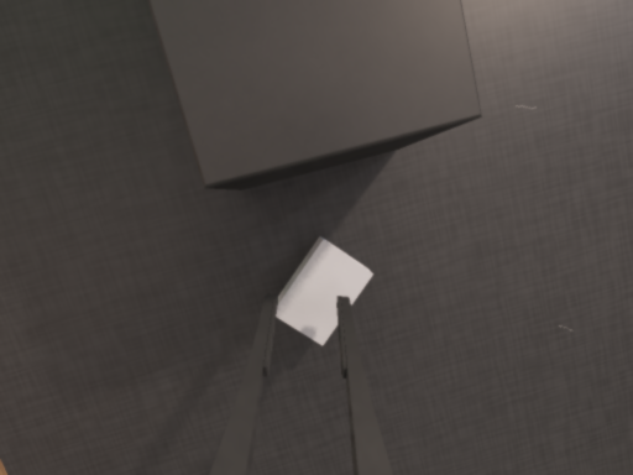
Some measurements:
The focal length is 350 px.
The left/right displacement of point x=545, y=302 relative to the tool tip is 5.2 inches right.
Point x=545, y=314 sits 5.5 inches from the gripper's fingertips.
The block at x=320, y=290 sits 0.6 inches from the gripper's fingertips.
